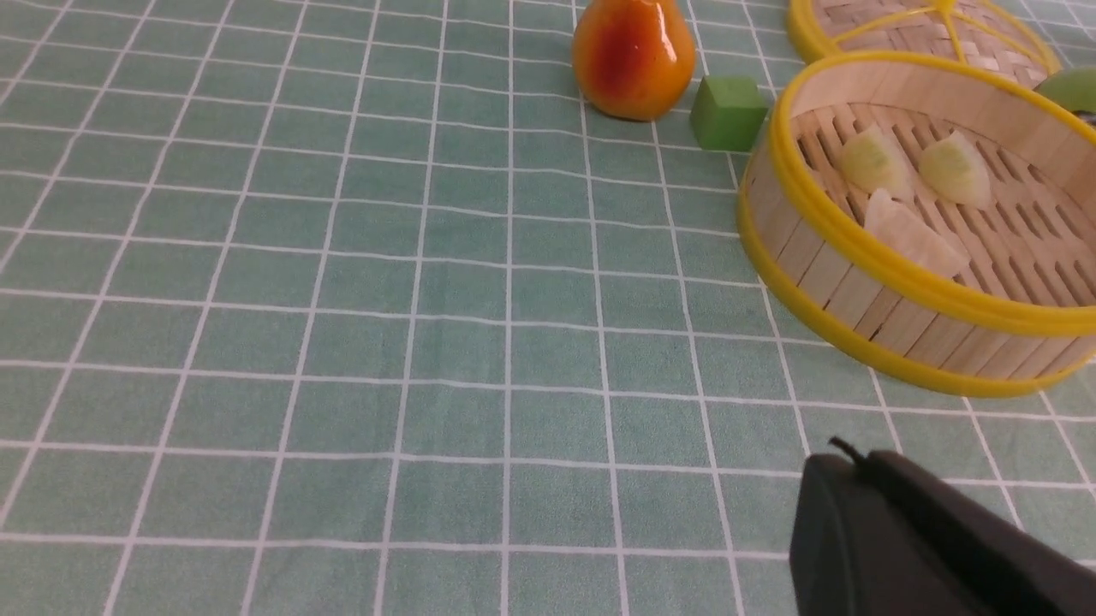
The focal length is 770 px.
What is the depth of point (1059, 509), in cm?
37.0
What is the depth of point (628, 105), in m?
0.497
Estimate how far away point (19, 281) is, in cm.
37.2
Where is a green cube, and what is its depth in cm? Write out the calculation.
Pixel: (729, 112)
Endpoints: (726, 150), (731, 76)
Span in the image = √((731 - 726)² + (150 - 76)²) = 74 px
Actual span ≈ 4.7 cm
Distance = focal length · actual span / span in the image = 770 · 4.7 / 74 = 48.9 cm
